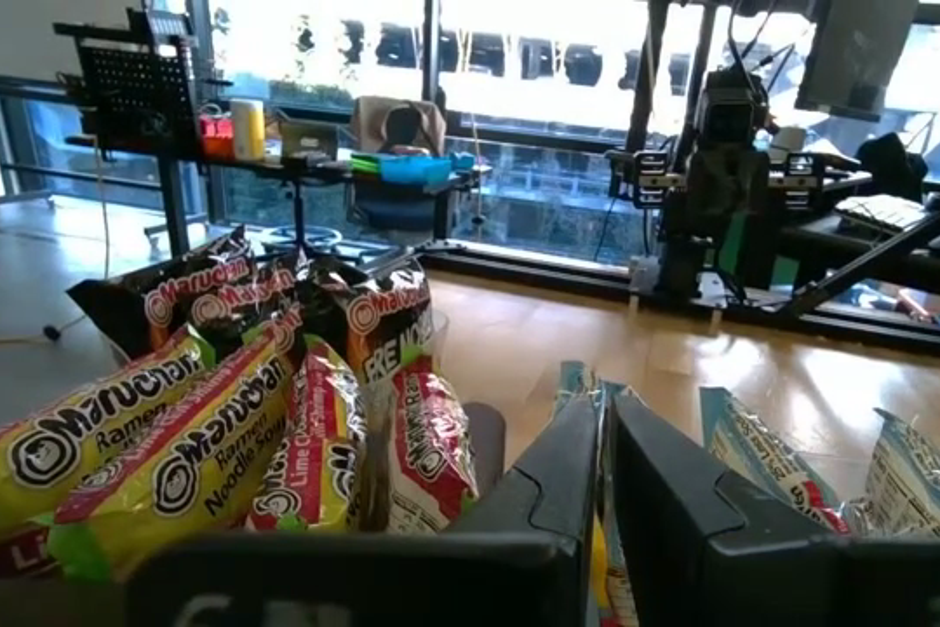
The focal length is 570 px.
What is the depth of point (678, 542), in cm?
6.6
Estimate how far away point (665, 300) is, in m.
0.733
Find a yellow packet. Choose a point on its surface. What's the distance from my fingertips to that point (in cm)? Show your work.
Where the fingertips would meet: at (598, 418), depth ≈ 11.0 cm
Yellow packet: at (171, 490), depth ≈ 20.1 cm
Ahead = object depth - fingertip depth = 20.1 - 11.0 = 9.1 cm
Right of the fingertips ≈ -14.5 cm
Down from the fingertips ≈ 4.2 cm
Total distance = sqrt(ahead^2 + right^2 + down^2) = sqrt(9.1^2 + (-14.5)^2 + 4.2^2) = 17.6 cm
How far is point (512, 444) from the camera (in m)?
0.423
